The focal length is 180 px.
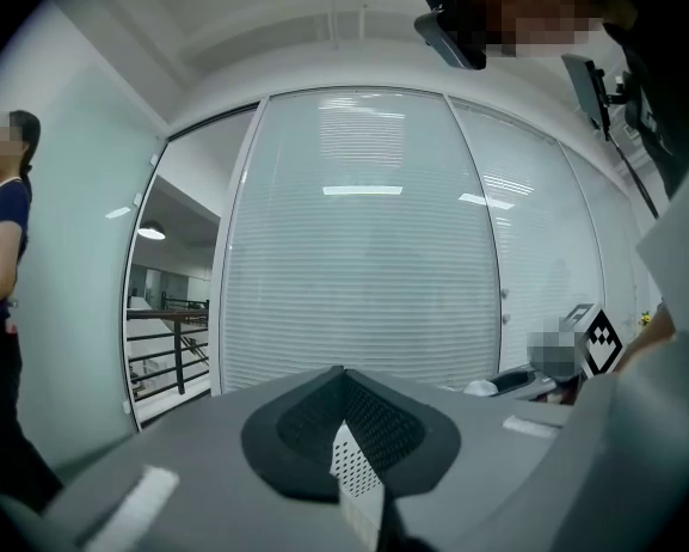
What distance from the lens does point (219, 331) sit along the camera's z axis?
0.60m

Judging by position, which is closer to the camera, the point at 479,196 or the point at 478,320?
the point at 478,320

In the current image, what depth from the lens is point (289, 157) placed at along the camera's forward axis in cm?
72.7

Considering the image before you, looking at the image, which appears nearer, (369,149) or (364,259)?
(364,259)

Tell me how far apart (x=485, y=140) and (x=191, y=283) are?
6.72 meters

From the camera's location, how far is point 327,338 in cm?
60.1

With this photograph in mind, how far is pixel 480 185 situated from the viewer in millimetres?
671

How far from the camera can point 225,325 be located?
62.0 centimetres

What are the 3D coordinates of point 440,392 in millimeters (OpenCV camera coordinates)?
(46, 56, 71)

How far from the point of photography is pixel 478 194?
66.7cm

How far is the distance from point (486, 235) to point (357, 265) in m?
0.56

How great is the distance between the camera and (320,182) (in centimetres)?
69.7

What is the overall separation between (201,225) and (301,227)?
3.21 meters

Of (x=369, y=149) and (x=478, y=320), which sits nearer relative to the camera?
(x=478, y=320)

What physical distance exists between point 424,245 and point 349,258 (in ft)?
0.94

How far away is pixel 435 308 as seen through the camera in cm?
60.3

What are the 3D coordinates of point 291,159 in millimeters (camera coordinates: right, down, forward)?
(-237, -533, 724)

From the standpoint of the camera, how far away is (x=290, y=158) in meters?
0.73

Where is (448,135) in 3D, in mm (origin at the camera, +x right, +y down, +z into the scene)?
(538, -731, 725)

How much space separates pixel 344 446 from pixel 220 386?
2.062 feet

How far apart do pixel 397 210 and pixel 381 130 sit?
0.46m
